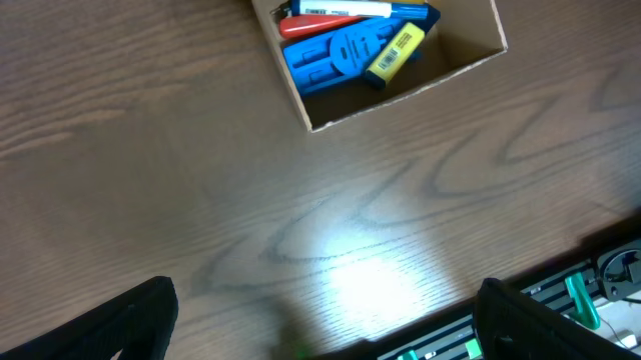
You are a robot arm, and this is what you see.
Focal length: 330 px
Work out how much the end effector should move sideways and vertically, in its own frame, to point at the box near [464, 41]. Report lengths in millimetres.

right 147 millimetres, then up 54 millimetres

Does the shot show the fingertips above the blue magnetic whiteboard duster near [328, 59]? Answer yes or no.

no

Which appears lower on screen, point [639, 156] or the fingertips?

the fingertips

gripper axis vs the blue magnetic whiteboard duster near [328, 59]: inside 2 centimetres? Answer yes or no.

no

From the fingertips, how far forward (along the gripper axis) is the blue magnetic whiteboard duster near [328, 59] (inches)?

12 inches

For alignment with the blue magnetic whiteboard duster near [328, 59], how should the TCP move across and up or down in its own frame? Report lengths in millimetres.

right 5 millimetres, then up 36 millimetres

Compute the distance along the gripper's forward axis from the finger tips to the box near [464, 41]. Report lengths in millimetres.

294 millimetres

